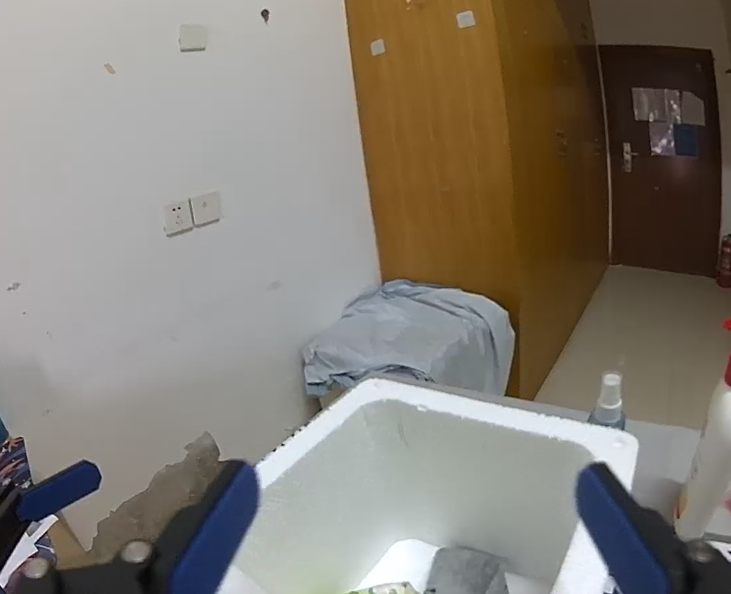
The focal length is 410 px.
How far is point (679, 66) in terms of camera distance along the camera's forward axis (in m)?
2.275

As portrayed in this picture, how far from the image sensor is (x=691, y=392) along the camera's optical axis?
1413mm

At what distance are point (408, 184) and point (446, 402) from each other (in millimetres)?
1347

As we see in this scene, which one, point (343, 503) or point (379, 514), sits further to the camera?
point (379, 514)

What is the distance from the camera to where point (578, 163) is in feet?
6.611

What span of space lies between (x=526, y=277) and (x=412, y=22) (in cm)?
103.1

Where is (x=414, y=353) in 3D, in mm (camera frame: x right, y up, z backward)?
(141, -165, -1186)

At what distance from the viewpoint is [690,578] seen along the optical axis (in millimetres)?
44

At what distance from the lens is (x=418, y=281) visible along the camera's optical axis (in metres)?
1.612

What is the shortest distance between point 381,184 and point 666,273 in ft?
9.394

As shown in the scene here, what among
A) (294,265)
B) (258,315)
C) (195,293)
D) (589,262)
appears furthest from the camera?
(589,262)

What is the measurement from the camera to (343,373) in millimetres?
1251

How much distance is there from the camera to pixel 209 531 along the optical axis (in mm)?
77

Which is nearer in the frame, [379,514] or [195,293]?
[379,514]

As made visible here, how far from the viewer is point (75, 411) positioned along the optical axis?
0.814 meters

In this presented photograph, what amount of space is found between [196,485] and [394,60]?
1.574 metres

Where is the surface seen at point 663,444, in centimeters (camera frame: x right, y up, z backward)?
(32.3, -15.3, -34.0)

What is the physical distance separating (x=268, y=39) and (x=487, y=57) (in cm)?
70.8

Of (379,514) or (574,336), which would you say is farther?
(574,336)

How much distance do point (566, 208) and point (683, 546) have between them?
2062mm

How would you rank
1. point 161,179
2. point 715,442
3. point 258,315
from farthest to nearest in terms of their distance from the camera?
point 258,315
point 161,179
point 715,442

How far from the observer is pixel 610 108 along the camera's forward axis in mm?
2837

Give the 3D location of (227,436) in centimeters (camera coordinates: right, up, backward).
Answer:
(-44.1, -41.9, -118.4)
